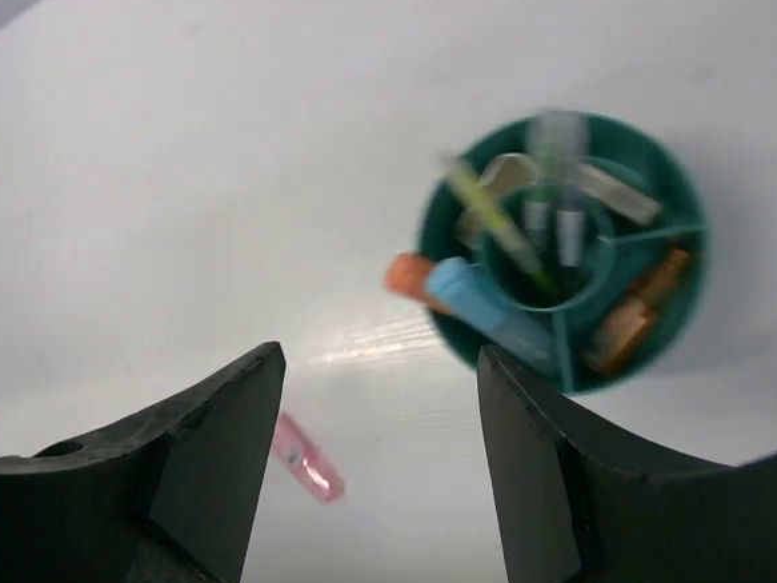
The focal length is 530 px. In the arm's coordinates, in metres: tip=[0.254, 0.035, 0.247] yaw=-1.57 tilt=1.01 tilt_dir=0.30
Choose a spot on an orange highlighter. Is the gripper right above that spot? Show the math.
Orange highlighter: pixel (408, 271)
Spot straight below the gripper: (535, 339)
Offset right in the picture ≈ -0.039 m
Offset up in the picture ≈ 0.036 m
Picture right, in the arm's axes = (cos(yaw), sin(yaw)) = (cos(-1.57), sin(-1.57)) = (0.001, -1.000)
Picture up, in the arm's axes = (-sin(yaw), cos(yaw)) = (1.000, 0.001)
Move = offset right * picture right + offset up * picture up = -0.039 * (0.001, -1.000) + 0.036 * (1.000, 0.001) = (0.036, 0.039) m
Goal = tip + move = (0.254, 0.035) + (0.036, 0.039) = (0.290, 0.074) m
Distance to move = sqrt(0.036^2 + 0.039^2) = 0.053 m
Lined up (within 0.02 m)? 0.053 >= 0.02, so no
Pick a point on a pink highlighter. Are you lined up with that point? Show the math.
Pink highlighter: pixel (296, 451)
Spot straight below the gripper: (535, 339)
Offset right in the picture ≈ -0.188 m
Offset up in the picture ≈ -0.093 m
Picture right, in the arm's axes = (cos(yaw), sin(yaw)) = (cos(-1.57), sin(-1.57)) = (0.001, -1.000)
Picture up, in the arm's axes = (-sin(yaw), cos(yaw)) = (1.000, 0.001)
Move = offset right * picture right + offset up * picture up = -0.188 * (0.001, -1.000) + (-0.093) * (1.000, 0.001) = (-0.093, 0.188) m
Goal = tip + move = (0.254, 0.035) + (-0.093, 0.188) = (0.161, 0.223) m
Distance to move = sqrt((-0.093)^2 + 0.188^2) = 0.210 m
Lined up (within 0.02 m)? 0.210 >= 0.02, so no
